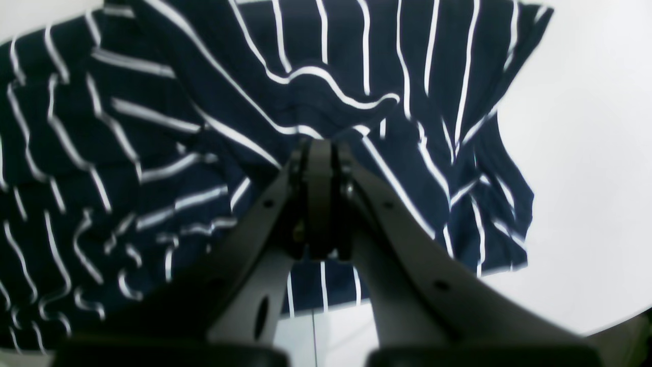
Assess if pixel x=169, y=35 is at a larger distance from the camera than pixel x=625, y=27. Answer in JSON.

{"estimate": false}

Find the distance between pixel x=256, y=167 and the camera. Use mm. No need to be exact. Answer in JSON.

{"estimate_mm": 194}

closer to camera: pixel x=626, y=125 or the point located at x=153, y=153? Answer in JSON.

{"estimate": "point located at x=153, y=153"}

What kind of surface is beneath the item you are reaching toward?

A plain white surface

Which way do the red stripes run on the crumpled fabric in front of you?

The stripes are white, not red.

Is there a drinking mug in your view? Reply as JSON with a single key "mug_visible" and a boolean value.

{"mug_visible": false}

